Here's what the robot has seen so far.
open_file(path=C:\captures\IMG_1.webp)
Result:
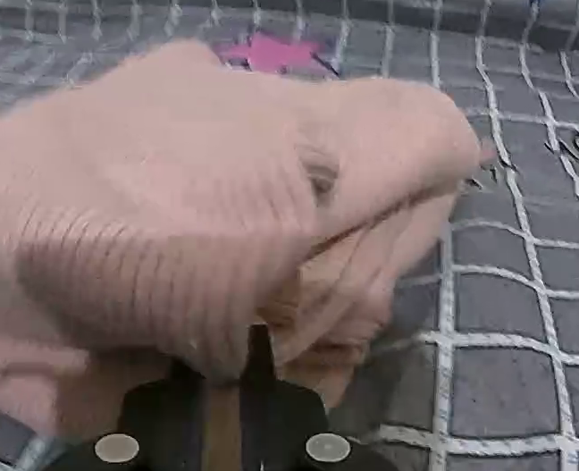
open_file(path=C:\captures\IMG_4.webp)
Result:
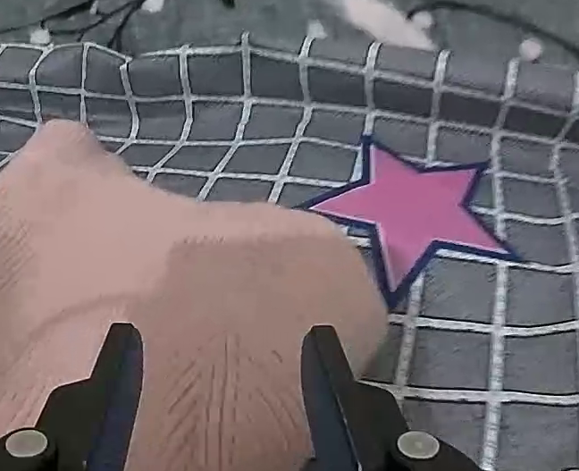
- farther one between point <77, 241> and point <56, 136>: Point <56, 136>.
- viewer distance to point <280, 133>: 355 mm.
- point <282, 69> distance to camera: 344 mm.
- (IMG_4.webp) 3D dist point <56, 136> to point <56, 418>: 252 mm.
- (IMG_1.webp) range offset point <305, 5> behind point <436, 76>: 69 mm.
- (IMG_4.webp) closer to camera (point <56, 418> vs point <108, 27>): Point <56, 418>.
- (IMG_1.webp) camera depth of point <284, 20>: 492 mm.
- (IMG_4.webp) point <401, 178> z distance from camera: 320 mm.
